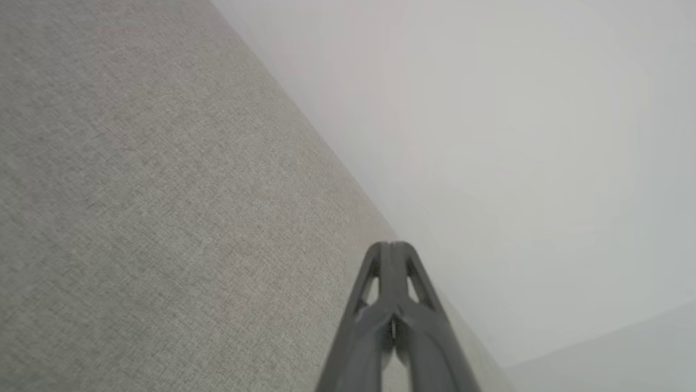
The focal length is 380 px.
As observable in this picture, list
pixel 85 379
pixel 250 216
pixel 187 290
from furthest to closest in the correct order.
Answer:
pixel 250 216, pixel 187 290, pixel 85 379

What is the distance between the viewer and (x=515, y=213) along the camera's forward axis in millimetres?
628

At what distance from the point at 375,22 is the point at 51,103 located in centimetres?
40.4

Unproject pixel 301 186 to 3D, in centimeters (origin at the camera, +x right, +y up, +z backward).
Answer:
(-3.8, 0.9, -32.9)

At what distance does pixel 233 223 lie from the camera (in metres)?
0.246

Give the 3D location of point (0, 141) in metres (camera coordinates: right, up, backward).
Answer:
(-0.146, 0.023, -0.173)

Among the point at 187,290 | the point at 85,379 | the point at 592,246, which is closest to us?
the point at 85,379

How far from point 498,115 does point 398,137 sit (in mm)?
153

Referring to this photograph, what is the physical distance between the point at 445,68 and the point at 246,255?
40.5 centimetres

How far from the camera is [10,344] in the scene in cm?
14.5

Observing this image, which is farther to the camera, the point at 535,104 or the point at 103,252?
the point at 535,104

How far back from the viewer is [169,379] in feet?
0.580

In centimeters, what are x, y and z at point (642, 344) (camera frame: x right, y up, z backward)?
(62.5, -31.7, -74.0)

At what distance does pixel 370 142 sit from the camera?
1.973 feet

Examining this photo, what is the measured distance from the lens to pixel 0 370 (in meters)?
0.140

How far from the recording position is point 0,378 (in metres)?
0.139

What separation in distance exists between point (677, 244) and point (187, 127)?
0.770 m

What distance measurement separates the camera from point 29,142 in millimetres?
181

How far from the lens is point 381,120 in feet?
1.899

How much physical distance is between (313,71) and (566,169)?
41.5cm

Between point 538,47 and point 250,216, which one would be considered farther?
point 538,47

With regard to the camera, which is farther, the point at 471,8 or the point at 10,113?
the point at 471,8

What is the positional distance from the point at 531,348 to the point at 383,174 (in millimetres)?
535
